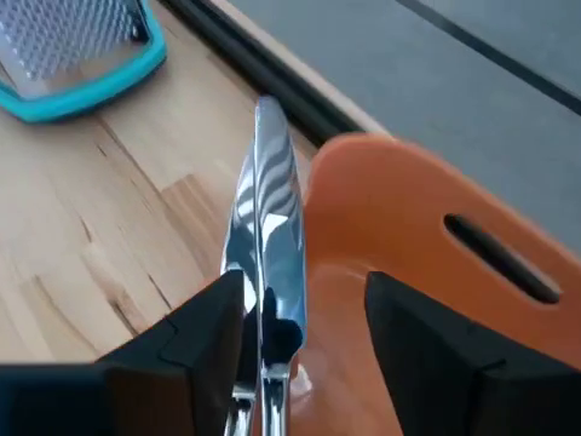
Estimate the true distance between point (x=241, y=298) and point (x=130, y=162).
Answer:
~6.9 in
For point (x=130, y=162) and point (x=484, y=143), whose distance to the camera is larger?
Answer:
Point (x=484, y=143)
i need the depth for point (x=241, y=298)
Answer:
~3.8 in
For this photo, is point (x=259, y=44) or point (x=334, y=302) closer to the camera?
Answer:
Point (x=334, y=302)
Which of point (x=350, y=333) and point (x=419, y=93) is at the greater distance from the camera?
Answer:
Point (x=419, y=93)
